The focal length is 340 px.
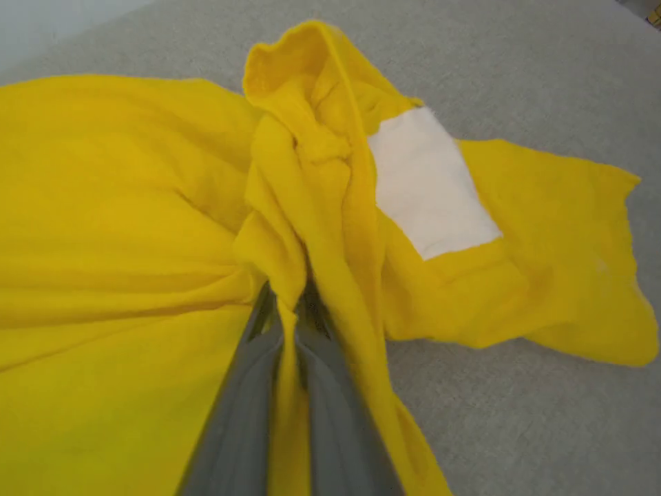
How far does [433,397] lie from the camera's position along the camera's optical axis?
5.15 inches

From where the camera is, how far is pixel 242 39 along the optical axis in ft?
0.691

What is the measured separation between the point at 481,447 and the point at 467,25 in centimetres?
28.3

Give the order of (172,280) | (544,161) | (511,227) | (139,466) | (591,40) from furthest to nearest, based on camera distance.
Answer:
(591,40)
(544,161)
(511,227)
(172,280)
(139,466)

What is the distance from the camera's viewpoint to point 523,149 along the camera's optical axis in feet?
0.590

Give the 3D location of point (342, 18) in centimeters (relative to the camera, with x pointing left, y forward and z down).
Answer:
(-0.9, 23.7, -16.5)

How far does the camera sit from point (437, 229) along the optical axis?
0.444 feet

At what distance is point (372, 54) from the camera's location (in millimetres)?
220

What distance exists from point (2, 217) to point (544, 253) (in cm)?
23.5

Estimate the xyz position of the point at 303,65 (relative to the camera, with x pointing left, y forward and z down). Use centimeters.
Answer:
(1.1, 13.7, -7.5)

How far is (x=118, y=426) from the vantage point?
108mm

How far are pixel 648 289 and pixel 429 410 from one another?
0.477 ft

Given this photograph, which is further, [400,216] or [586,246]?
[586,246]

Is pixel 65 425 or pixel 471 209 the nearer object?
pixel 65 425

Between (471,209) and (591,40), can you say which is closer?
(471,209)

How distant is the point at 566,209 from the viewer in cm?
16.8

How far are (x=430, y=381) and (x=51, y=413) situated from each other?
13.6 centimetres

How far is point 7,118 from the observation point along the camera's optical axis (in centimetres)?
15.3

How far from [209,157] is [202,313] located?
0.071m

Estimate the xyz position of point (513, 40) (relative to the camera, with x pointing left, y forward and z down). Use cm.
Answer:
(-14.0, 26.1, -15.9)

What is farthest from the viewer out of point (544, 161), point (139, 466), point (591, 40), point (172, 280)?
point (591, 40)

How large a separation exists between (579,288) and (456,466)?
84 mm

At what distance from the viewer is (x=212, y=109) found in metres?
0.160
